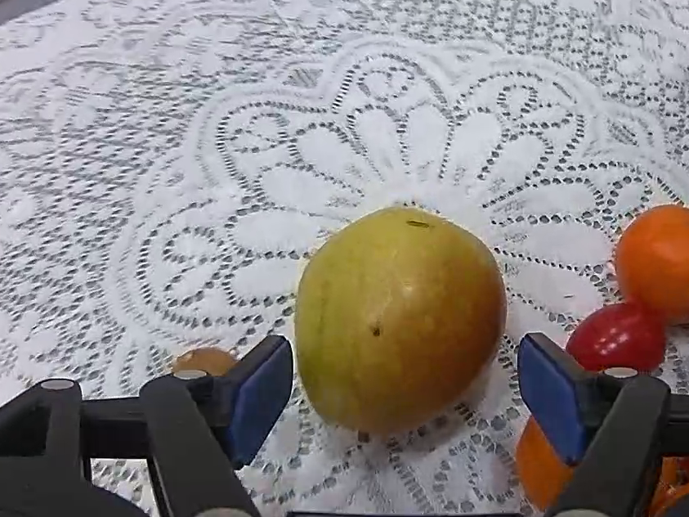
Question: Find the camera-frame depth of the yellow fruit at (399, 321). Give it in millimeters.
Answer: roughly 156 mm

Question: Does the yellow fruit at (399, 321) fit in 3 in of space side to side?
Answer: yes

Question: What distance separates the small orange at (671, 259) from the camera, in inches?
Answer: roughly 7.5 in

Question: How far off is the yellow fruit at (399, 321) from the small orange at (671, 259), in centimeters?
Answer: roughly 9.9 cm

